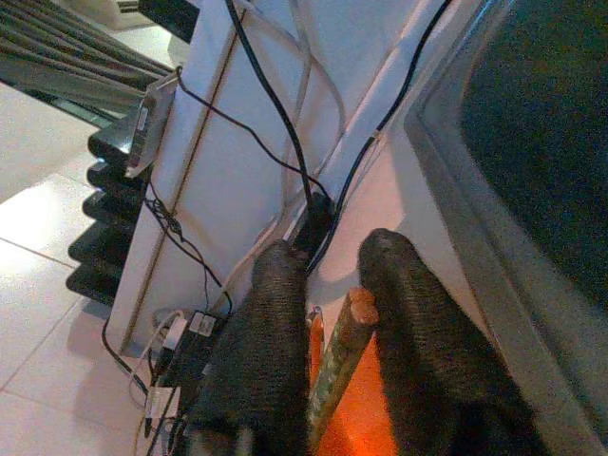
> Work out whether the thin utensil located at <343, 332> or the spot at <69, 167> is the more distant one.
the spot at <69, 167>
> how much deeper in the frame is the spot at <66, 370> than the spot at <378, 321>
56.2 cm
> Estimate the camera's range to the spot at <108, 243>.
64.8 cm
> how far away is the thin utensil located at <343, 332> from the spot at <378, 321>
1.0 cm
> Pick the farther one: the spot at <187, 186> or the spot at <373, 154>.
the spot at <187, 186>
